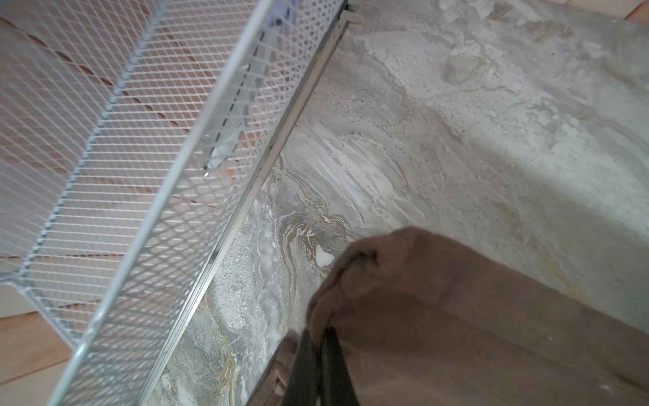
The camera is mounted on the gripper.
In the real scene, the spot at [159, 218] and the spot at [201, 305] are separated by 23.9 cm, point to point.
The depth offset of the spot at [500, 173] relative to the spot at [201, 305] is -4.7 cm.
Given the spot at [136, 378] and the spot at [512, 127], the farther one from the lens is the spot at [512, 127].
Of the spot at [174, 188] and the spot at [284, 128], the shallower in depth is the spot at [174, 188].
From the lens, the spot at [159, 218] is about 6.7 cm away.
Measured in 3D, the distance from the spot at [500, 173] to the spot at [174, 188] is 25.0 cm.
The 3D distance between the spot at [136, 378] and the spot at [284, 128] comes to 23.3 cm.
